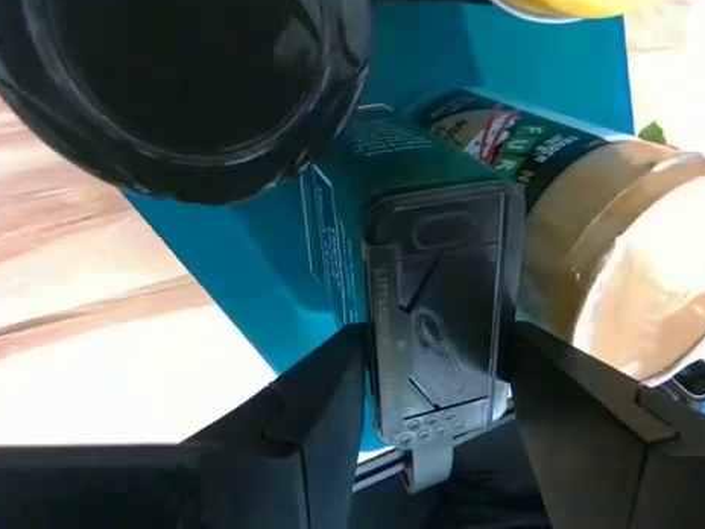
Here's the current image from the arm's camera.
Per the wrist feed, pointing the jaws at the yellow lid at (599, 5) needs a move up.
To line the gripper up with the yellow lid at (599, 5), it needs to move 2 cm to the right.
